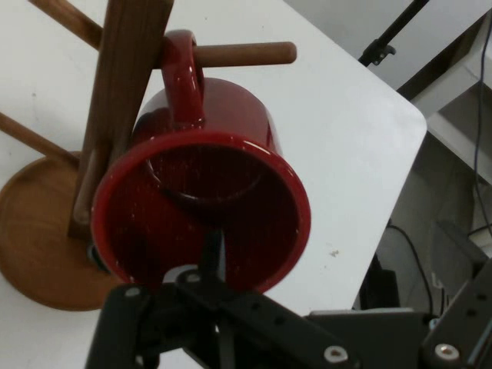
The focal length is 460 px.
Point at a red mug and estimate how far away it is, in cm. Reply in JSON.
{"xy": [231, 122], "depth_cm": 20.5}
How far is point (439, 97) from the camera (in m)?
1.15
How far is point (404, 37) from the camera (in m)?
1.08
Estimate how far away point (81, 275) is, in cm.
40.2
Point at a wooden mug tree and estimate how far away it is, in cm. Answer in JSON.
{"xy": [127, 92], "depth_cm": 21.6}
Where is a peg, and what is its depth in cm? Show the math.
Pixel: (250, 53)
Edges: (195, 57), (297, 52)
Span in pixels = √((297 - 195)² + (57 - 52)²) = 102 px
True span ≈ 4.3 cm
Depth = focal length × true span / span in pixels = 460 × 4.3 / 102 = 19.4 cm
